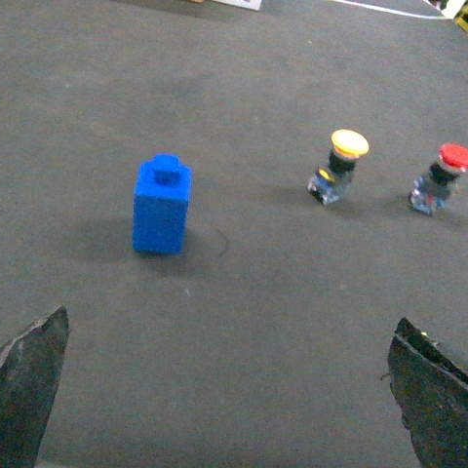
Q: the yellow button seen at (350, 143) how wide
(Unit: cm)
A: Approximately 3.6cm.
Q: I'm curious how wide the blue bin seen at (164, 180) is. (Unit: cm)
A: Approximately 4.4cm.
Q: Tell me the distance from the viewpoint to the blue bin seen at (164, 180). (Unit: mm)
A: Approximately 334mm.
